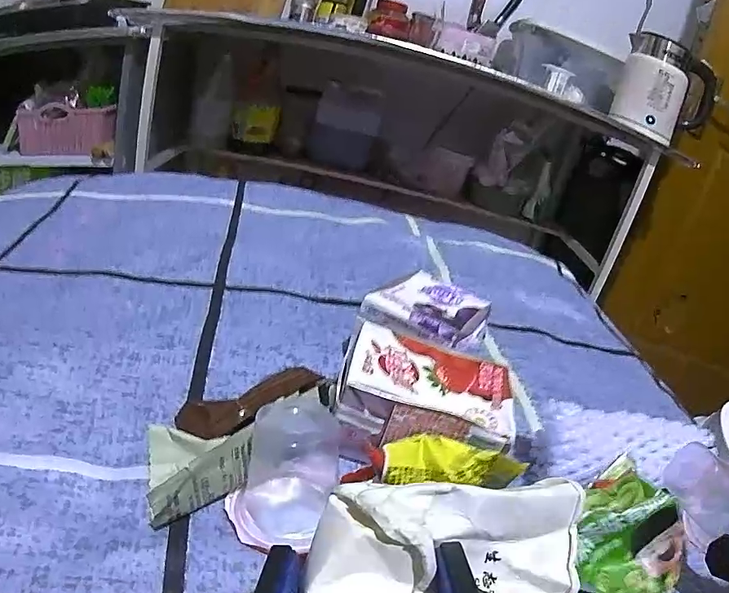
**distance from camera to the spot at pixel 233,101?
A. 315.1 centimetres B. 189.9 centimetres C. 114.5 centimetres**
C

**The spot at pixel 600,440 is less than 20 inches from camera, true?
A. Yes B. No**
A

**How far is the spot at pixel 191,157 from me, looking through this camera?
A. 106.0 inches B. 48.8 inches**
B

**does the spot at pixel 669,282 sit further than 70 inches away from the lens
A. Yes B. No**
B

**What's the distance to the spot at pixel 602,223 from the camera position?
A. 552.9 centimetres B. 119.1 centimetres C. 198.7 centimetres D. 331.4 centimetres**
B

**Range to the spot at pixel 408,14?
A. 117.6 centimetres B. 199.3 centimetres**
A

